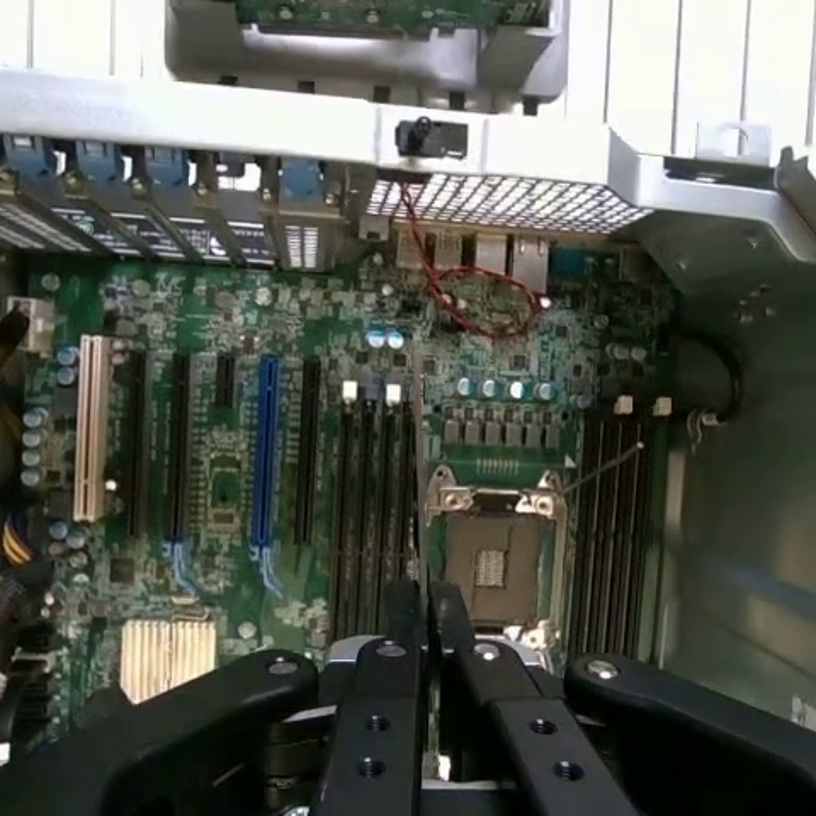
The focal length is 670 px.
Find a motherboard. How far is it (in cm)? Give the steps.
Position in the image: (238, 437)
Opposite edges: (31, 495), (594, 484)
Size in the image = √((594 - 31)² + (495 - 484)²) = 563 px
Physical size ≈ 28.0 cm
Depth = focal length × physical size / size in the image = 670 × 28.0 / 563 = 33.3 cm
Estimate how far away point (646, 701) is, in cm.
9.4
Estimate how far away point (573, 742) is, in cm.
8.1
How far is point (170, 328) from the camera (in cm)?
32.6
